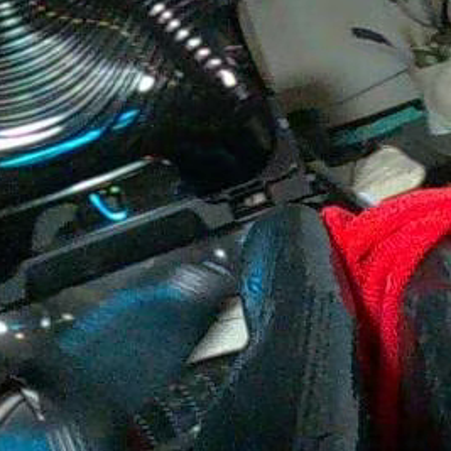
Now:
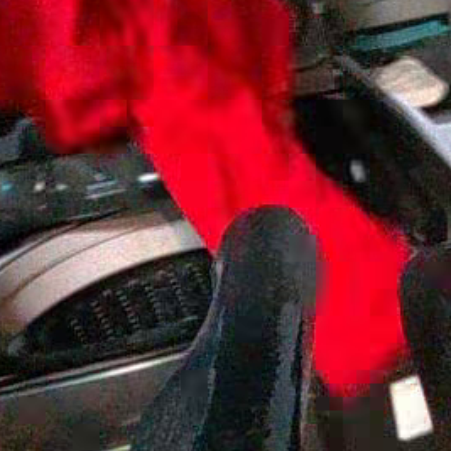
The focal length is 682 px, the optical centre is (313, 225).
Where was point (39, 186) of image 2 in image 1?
[46, 322]
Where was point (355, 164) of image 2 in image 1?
hidden
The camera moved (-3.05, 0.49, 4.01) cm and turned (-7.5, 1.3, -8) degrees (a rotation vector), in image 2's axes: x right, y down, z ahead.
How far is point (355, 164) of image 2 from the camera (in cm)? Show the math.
In image 1: hidden, so can't triangulate
Depth ≈ 64.8 cm
